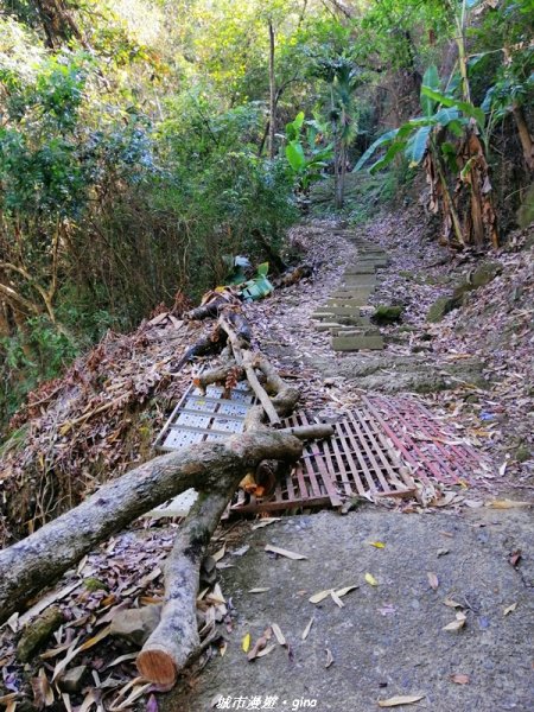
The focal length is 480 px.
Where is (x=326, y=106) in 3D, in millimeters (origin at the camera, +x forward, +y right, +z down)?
(18438, 2287, -9534)

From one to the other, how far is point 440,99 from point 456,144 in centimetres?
128

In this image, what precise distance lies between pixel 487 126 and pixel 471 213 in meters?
1.56

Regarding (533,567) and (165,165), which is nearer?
(533,567)

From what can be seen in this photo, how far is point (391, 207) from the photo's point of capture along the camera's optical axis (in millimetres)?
13469

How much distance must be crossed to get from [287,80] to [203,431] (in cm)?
1232

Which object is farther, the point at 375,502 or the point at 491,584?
the point at 375,502

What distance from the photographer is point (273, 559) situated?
2373 mm

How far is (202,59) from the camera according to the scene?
12531 mm

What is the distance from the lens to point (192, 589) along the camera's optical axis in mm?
2006

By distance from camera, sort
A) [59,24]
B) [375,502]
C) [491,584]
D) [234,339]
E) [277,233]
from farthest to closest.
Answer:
[277,233] → [59,24] → [234,339] → [375,502] → [491,584]

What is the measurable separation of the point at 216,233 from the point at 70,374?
402cm

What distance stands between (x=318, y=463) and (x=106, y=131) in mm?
5525

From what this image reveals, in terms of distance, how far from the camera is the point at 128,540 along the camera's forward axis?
2758 mm

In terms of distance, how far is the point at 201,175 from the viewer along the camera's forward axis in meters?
8.06

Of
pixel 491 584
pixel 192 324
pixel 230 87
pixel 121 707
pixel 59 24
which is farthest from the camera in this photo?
pixel 230 87

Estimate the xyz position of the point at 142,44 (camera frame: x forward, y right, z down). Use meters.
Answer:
(7.73, -1.99, -4.99)

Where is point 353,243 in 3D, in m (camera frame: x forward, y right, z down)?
(11.58, 2.06, -2.69)

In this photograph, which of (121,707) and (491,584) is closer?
(121,707)

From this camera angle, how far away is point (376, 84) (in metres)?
15.8

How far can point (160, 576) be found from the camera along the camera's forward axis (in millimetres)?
2254

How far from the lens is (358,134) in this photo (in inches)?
769

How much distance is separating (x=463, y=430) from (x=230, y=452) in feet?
6.31
